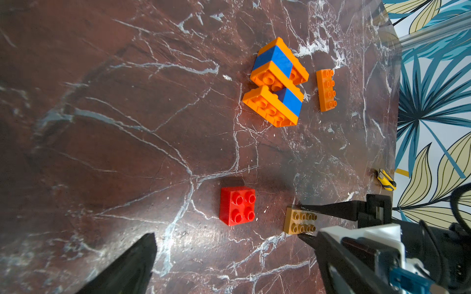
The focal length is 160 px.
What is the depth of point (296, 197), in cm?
24.9
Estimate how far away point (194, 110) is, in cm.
15.8
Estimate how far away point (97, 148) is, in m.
0.117
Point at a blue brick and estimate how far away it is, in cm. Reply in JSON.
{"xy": [273, 54], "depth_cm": 17.4}
